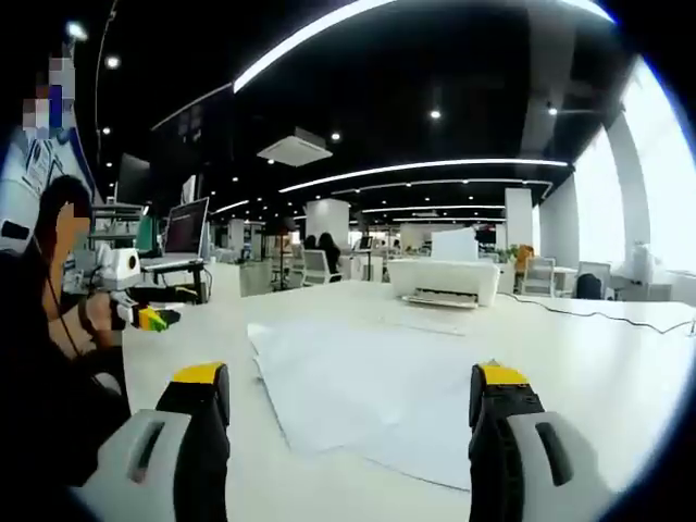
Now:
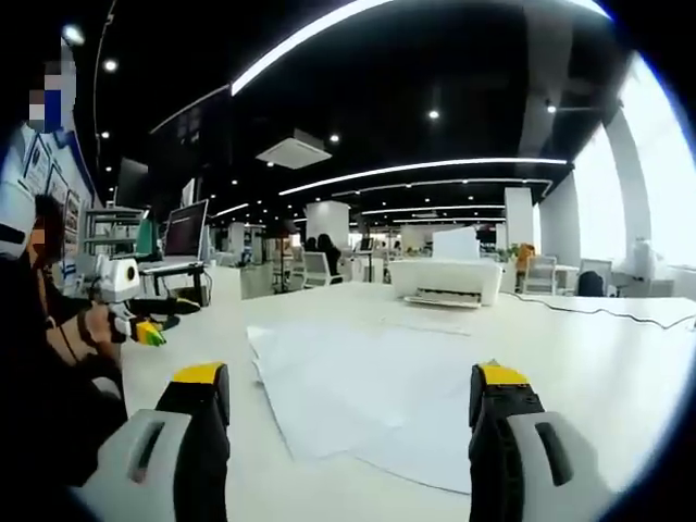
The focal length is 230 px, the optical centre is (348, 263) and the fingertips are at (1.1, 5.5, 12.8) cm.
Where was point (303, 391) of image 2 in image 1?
[302, 387]
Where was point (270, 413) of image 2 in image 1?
[270, 409]
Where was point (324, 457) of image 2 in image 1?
[324, 451]
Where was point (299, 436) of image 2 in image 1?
[299, 431]
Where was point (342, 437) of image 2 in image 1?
[340, 432]
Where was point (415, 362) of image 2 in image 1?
[413, 361]
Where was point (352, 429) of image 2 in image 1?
[351, 424]
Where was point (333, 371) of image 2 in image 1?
[332, 368]
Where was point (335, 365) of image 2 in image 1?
[334, 363]
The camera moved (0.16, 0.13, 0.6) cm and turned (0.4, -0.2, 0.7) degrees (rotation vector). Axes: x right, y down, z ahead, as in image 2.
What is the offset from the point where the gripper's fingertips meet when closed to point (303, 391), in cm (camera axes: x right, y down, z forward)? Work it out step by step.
Match in image 1: (302, 387)
Lens distortion: too large to triangulate
Depth by eye ~ 26.3 cm
Right of the camera ~ -6.0 cm
Down from the camera ~ 16.7 cm
Offset = (right, down, depth) - fingertips = (-6.0, 16.7, 26.3) - (1.1, 5.5, 12.8) = (-7.1, 11.2, 13.5) cm
Between the fingers? no
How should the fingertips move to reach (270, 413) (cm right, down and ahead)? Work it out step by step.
Match in image 1: (270, 409)
Lens distortion: too large to triangulate
Depth by eye ~ 21.0 cm
Right of the camera ~ -9.0 cm
Down from the camera ~ 17.2 cm
Offset = (right, down, depth) - fingertips = (-9.0, 17.2, 21.0) - (1.1, 5.5, 12.8) = (-10.1, 11.7, 8.2) cm
Between the fingers? no
